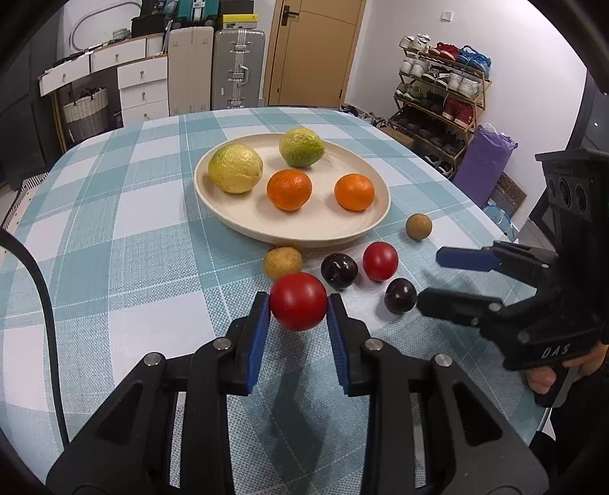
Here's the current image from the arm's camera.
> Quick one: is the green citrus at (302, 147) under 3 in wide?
Yes.
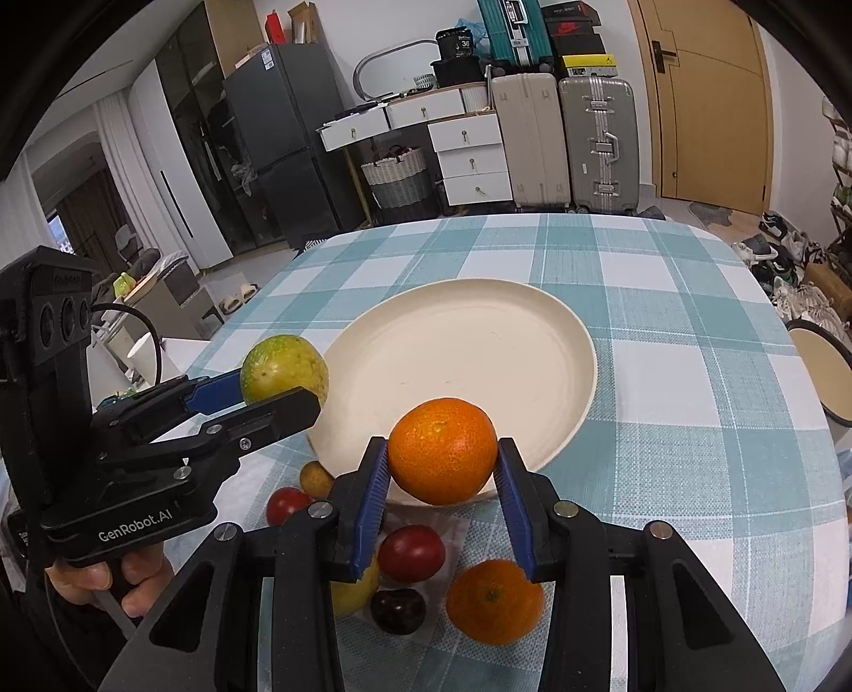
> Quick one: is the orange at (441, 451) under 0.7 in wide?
No.
